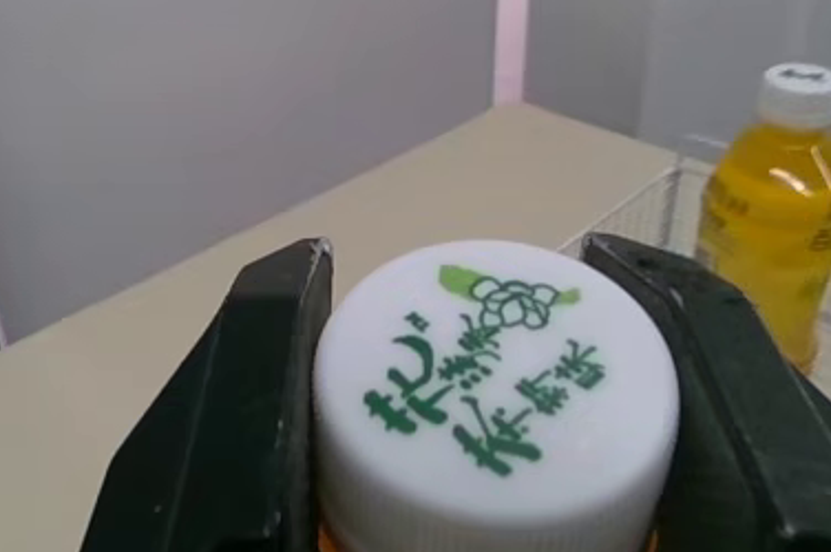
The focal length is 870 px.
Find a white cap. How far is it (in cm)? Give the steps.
Location: (500, 398)
Opposite edges: (319, 442), (672, 442)
Apparent size = 672 - 319 = 353 px
True size ≈ 2.8 cm
Distance from the camera = focal length × true size / apparent size = 870 × 2.8 / 353 = 6.9 cm
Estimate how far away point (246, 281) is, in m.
0.083
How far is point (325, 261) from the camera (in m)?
0.091
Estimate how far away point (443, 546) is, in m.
0.065
